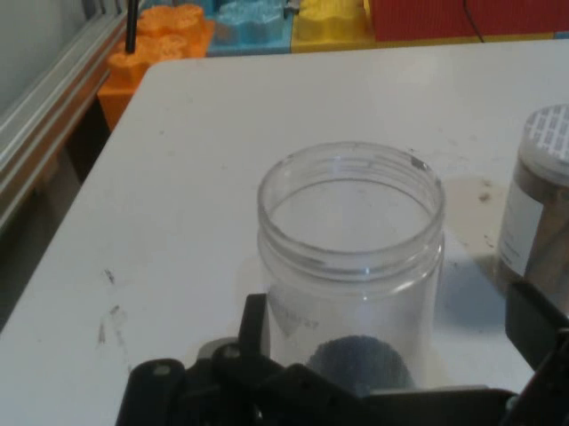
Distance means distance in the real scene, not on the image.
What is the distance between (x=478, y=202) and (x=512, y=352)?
141 mm

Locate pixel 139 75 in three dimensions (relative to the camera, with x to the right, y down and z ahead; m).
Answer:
(-0.218, -0.200, 0.793)

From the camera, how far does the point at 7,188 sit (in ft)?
1.943

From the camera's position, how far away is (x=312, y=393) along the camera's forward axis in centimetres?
10.7

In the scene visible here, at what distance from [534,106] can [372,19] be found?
430 millimetres

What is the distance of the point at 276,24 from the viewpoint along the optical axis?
913 mm

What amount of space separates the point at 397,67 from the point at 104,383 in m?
0.459

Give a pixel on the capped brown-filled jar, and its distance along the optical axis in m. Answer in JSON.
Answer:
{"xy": [533, 214], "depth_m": 0.308}

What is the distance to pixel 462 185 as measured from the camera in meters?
0.448

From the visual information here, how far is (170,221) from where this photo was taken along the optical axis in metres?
0.436

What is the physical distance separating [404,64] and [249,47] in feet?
1.164

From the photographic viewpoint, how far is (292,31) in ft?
3.084

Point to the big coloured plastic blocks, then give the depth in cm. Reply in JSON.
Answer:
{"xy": [268, 21], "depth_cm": 89.2}

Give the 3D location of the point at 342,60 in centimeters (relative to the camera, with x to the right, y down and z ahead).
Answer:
(6.4, -17.9, 63.8)

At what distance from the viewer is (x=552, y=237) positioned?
0.311m

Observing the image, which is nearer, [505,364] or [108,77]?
[505,364]

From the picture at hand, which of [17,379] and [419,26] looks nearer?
[17,379]

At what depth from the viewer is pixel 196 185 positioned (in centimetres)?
47.1

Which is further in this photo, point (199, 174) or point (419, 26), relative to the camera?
point (419, 26)
